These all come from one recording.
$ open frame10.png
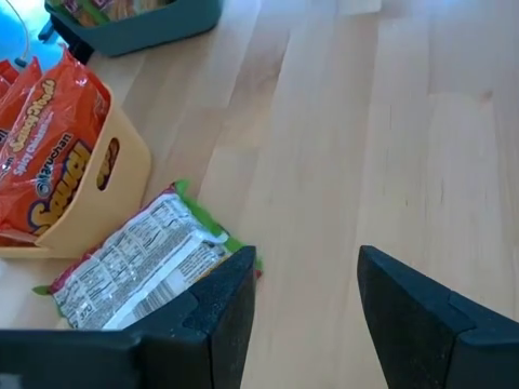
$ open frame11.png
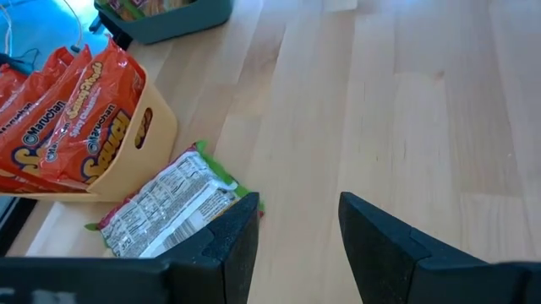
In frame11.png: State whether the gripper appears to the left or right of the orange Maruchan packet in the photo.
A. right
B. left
A
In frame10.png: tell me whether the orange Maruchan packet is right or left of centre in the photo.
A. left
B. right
A
